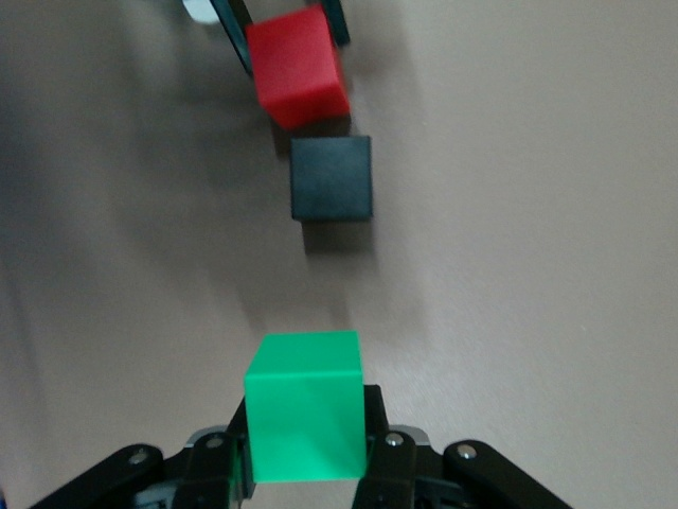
**Planning a pinch grasp on the black cube at (332, 176): how wide is it?**
3.1 cm.

**Order the red cube at (297, 67) and the green cube at (305, 420) by distance to the camera: which is closest?**
The green cube.

